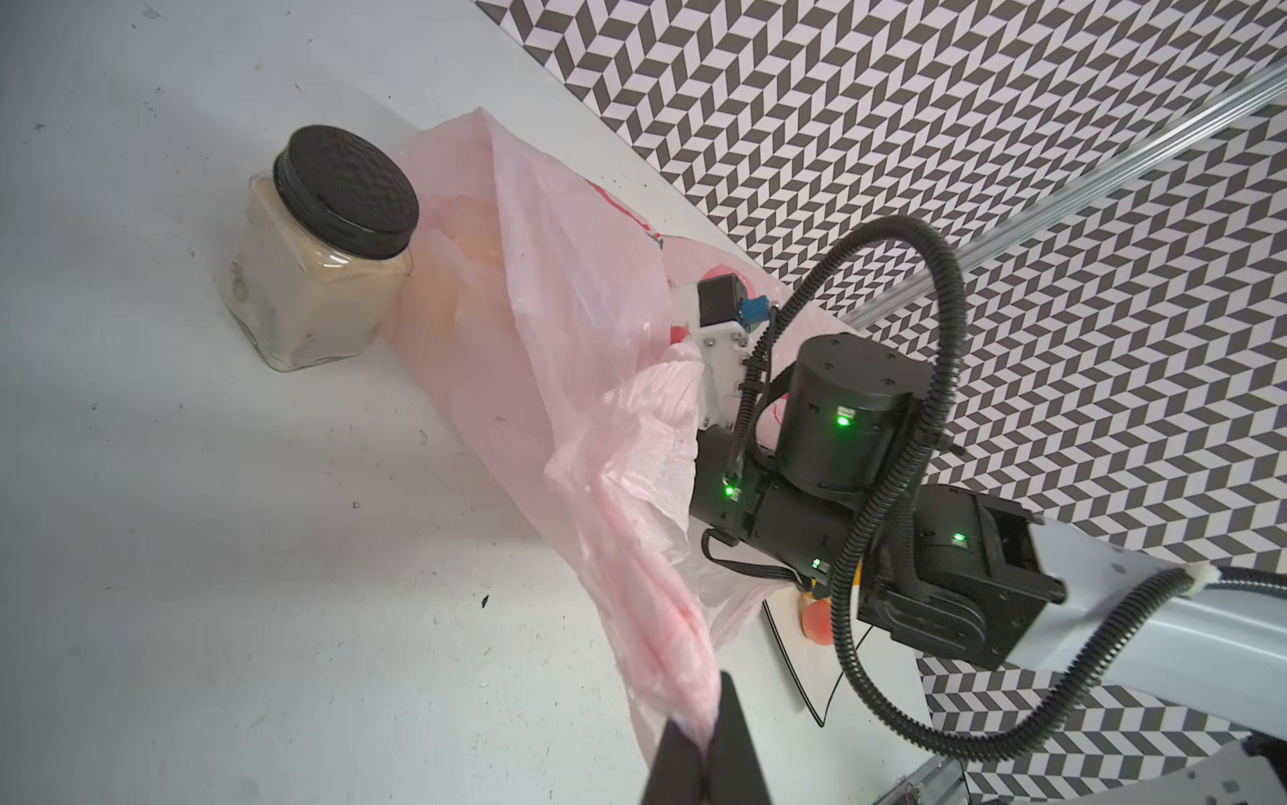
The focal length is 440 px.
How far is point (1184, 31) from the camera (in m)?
0.52
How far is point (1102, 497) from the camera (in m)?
0.64
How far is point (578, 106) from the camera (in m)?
0.51
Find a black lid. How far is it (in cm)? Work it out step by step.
Position in the image: (346, 191)
Edge pixels: (319, 236), (376, 148)
Size in the image = √((376 - 319)² + (236 - 148)²) = 105 px
Actual size ≈ 4.2 cm
Distance from the camera = focal length · actual size / size in the image = 440 · 4.2 / 105 = 17.6 cm
